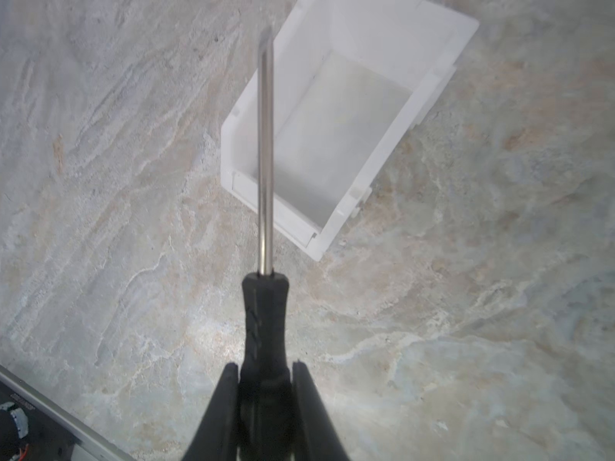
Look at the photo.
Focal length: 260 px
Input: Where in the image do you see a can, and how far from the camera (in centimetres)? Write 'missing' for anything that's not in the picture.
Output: missing
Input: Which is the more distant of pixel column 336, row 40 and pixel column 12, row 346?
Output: pixel column 12, row 346
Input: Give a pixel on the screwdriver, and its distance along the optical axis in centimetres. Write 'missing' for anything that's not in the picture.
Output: column 266, row 216, 9.7cm
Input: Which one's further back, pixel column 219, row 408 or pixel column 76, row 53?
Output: pixel column 76, row 53
